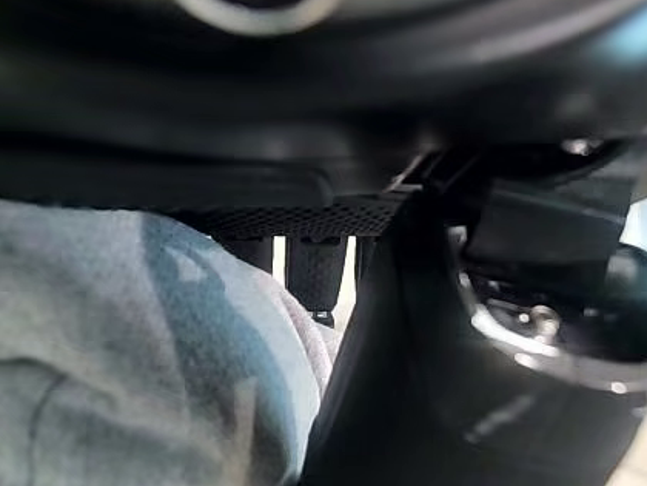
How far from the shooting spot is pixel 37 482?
0.062 metres

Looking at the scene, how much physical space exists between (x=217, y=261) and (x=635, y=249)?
0.214 feet

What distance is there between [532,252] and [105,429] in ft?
0.221

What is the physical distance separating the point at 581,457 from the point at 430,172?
0.143ft

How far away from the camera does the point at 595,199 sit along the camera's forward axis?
0.219 feet

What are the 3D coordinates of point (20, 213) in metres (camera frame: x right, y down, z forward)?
(-0.044, -0.004, 0.067)

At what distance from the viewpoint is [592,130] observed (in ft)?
0.200

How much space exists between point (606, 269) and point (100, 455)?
79 millimetres

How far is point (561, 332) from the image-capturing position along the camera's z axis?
62 mm

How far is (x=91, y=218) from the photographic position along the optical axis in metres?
0.070

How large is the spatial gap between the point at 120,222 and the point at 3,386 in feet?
0.097

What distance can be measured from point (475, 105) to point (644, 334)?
0.039 meters

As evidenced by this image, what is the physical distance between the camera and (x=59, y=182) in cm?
6.4

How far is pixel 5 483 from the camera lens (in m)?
0.062

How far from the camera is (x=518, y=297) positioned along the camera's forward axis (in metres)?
0.067

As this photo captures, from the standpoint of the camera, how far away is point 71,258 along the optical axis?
6.7cm

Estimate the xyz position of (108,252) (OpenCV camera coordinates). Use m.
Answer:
(-0.032, 0.001, 0.069)

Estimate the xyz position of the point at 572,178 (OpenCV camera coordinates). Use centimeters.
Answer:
(3.4, -0.9, 6.6)
